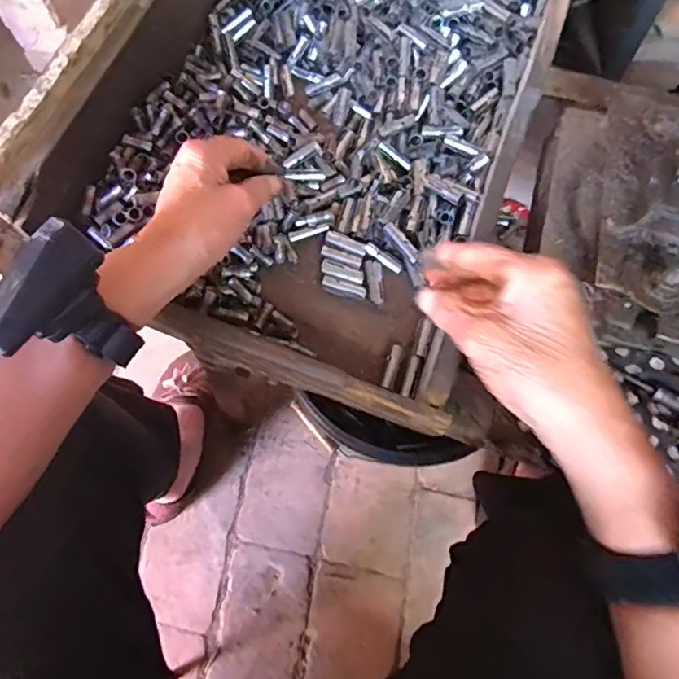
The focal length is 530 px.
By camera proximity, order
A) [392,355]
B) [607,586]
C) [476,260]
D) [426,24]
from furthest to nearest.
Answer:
[426,24] > [392,355] > [476,260] > [607,586]

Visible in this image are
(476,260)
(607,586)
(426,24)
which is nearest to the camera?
(607,586)

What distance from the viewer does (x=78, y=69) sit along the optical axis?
36.2 centimetres

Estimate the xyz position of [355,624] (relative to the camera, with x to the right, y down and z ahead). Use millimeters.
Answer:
(16, 362, 738)

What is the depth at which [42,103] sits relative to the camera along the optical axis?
340 millimetres

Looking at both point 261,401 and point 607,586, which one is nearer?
point 607,586

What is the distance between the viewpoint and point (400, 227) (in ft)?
1.519

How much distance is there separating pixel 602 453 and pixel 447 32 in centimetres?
41.9

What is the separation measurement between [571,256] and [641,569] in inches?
10.08

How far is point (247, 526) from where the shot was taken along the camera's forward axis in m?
0.757

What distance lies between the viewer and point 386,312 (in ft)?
1.468

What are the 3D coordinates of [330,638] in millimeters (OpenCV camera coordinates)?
(-15, 378, 732)

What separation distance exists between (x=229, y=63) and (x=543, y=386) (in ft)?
1.394

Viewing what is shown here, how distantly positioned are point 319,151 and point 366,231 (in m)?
0.092

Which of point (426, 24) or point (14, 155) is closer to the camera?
point (14, 155)

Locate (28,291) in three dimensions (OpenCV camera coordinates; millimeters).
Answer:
(-156, -24, 249)

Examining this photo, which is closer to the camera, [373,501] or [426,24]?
[426,24]

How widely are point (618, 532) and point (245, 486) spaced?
0.589 meters

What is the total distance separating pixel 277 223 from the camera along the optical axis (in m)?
0.459

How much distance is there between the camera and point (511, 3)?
0.487 m

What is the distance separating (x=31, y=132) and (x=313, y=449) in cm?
56.8

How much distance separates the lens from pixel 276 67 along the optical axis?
0.494 m

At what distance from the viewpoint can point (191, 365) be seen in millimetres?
774
